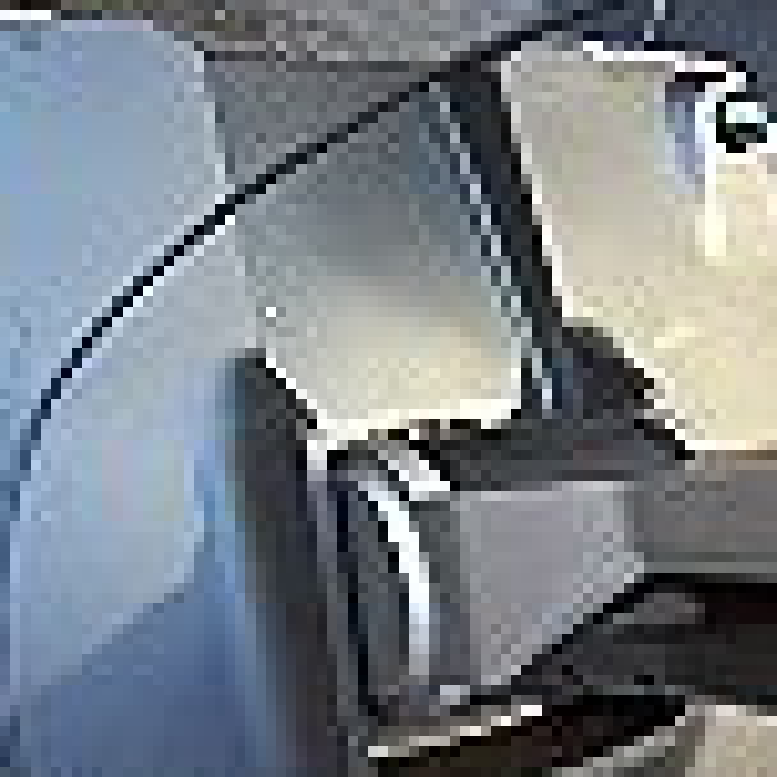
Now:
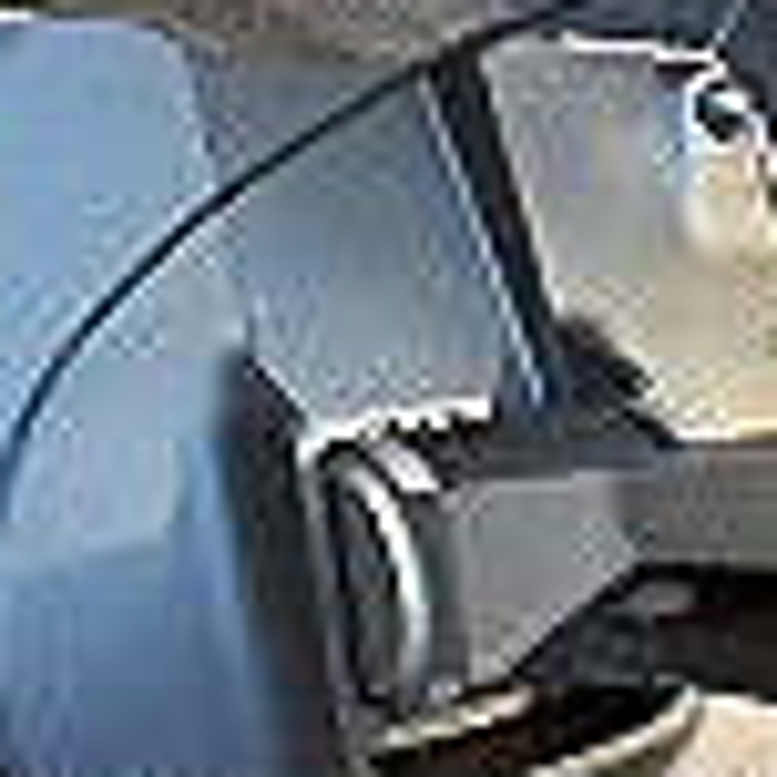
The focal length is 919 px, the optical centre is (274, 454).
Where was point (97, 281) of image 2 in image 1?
[108, 281]
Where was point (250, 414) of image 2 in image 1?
[260, 416]
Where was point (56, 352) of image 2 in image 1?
[66, 353]
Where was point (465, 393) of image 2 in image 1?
[477, 395]
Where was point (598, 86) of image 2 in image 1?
[614, 96]
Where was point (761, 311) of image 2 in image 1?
[772, 321]
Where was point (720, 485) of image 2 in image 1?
[730, 497]
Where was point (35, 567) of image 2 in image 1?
[45, 565]
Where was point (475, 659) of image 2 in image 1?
[480, 668]
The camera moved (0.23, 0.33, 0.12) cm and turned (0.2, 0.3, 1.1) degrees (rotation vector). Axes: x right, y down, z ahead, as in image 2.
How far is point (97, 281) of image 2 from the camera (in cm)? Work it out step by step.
Match in image 1: (108, 281)
Lens distortion: small
Without the rotation = (108, 281) rotated by (-0.2, -0.3, -1.1) degrees = (100, 287)
Disparity in y = 287 − 281 = 6 px, too small to triangulate
Depth by eye ≈ 43.2 cm
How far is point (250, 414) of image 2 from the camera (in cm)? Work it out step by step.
Match in image 1: (260, 416)
Lens distortion: small
Without the rotation = (260, 416) rotated by (-0.2, -0.3, -1.1) degrees = (254, 420)
Disparity in y = 420 − 414 = 6 px, too small to triangulate
Depth by eye ≈ 42.3 cm
